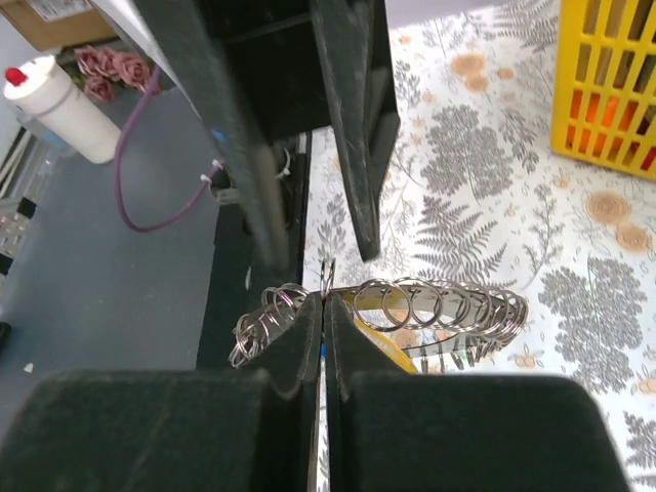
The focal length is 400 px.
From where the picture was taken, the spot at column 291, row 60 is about 6.2 inches away.
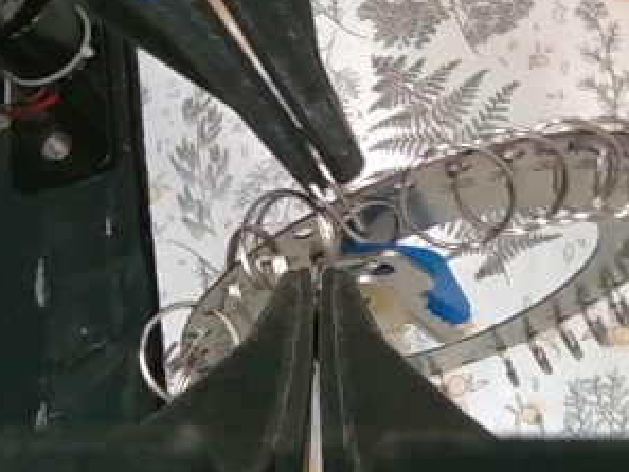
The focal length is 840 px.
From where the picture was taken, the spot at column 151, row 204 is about 19.5 inches away.
